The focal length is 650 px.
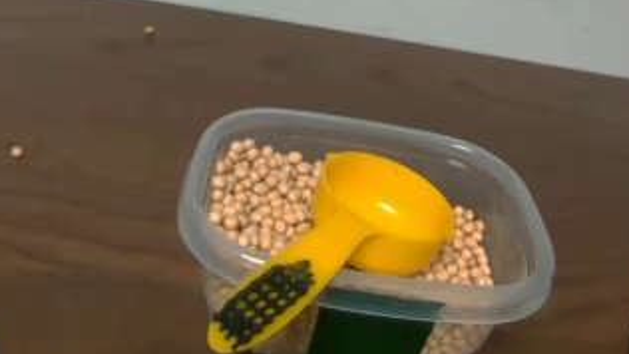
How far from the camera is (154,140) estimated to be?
0.414 metres

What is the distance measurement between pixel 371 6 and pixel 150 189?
0.318 m

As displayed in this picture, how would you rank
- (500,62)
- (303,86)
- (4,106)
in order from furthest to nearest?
(500,62) > (303,86) > (4,106)

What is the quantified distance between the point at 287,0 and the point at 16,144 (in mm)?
298

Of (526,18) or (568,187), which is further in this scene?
(526,18)

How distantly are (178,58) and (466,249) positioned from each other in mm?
293

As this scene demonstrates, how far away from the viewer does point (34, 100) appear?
16.65 inches

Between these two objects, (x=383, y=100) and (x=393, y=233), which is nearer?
(x=393, y=233)

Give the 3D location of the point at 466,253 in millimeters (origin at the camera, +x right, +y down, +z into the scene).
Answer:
(73, 36, 316)

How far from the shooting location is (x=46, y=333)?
0.930 feet

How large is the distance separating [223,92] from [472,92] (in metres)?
0.218

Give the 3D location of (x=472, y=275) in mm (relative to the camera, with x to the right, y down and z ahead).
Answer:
(73, 45, 305)

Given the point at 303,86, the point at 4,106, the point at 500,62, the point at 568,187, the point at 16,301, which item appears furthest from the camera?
the point at 500,62

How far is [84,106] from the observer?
42.8 centimetres

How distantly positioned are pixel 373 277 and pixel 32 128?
0.851 ft

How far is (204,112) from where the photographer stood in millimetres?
453

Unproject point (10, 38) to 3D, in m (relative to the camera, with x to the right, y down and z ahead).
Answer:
(-0.235, -0.107, 0.484)

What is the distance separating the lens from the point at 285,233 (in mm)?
288

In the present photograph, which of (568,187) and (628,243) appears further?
(568,187)

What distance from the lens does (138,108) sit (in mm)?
438

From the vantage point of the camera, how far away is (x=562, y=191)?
45.7cm

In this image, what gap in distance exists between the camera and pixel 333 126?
32.8 centimetres

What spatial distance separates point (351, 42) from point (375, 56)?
3.0 cm
